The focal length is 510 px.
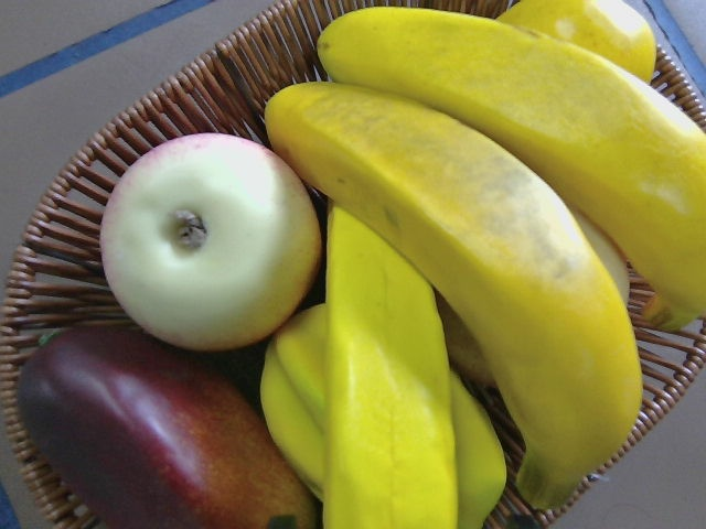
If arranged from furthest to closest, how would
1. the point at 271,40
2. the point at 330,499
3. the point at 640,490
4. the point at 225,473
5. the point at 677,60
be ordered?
the point at 677,60, the point at 640,490, the point at 271,40, the point at 225,473, the point at 330,499

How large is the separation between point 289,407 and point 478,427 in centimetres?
6.5

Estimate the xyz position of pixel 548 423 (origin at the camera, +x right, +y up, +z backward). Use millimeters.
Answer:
(55, -45, -144)

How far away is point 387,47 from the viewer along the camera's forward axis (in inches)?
7.17

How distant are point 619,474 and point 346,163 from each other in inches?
7.87

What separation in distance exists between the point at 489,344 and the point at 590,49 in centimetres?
11.5

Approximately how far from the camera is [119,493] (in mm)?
164

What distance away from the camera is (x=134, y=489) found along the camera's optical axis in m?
0.162

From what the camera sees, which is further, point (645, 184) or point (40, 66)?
point (40, 66)

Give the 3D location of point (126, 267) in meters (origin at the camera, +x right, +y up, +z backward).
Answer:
(-0.075, -0.001, -0.168)

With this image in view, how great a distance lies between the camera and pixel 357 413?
137 mm

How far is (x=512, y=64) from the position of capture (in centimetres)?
16.2

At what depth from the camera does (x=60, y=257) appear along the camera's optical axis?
0.675 ft

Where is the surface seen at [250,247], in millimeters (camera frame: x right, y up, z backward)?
(-34, 5, -168)

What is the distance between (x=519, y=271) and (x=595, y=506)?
16.8 centimetres

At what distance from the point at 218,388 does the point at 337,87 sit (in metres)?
0.121

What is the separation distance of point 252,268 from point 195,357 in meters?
0.050

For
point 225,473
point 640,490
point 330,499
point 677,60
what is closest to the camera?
point 330,499

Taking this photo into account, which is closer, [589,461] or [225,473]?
[589,461]

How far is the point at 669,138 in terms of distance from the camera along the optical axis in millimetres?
145

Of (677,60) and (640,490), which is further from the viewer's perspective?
(677,60)

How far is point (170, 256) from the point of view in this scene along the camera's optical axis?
6.57 inches

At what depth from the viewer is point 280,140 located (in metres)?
0.197
